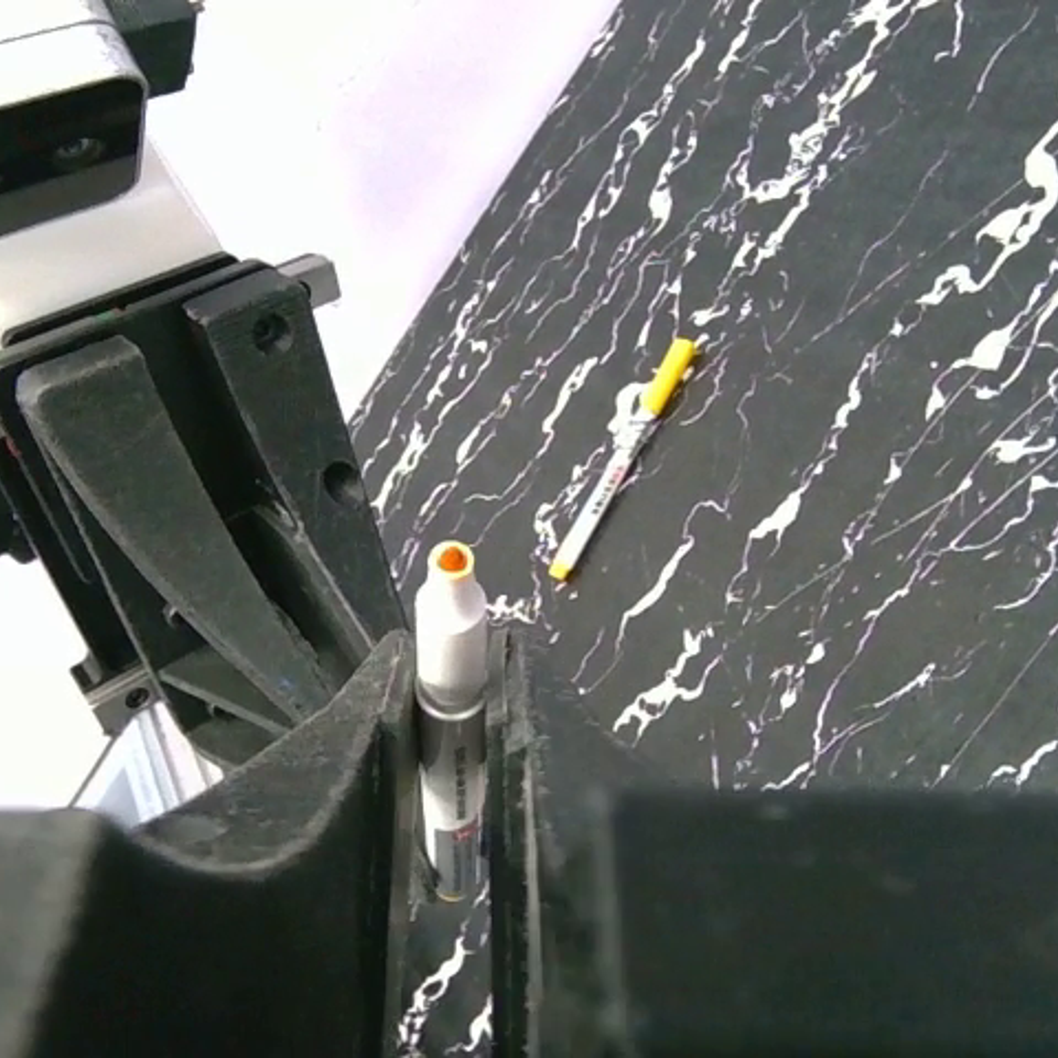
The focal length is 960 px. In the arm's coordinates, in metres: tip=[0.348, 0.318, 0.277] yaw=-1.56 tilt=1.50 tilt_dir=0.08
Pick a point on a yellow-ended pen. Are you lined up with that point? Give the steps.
Yellow-ended pen: pixel (684, 351)
Going straight down, the gripper lands at: (1011, 911)
Gap right in the picture ≈ -0.075 m
Gap up in the picture ≈ 0.292 m
Picture right, in the arm's axes = (cos(yaw), sin(yaw)) = (cos(-1.56), sin(-1.56)) = (0.011, -1.000)
Picture up, in the arm's axes = (-sin(yaw), cos(yaw)) = (1.000, 0.011)
Move = gap right × picture right + gap up × picture up = -0.075 × (0.011, -1.000) + 0.292 × (1.000, 0.011) = (0.291, 0.078) m
Goal = tip + move = (0.348, 0.318) + (0.291, 0.078) = (0.639, 0.396) m
Distance to move = √(0.291² + 0.078²) = 0.301 m
Lined up (within 0.02 m)? 0.301 ≥ 0.02, so no
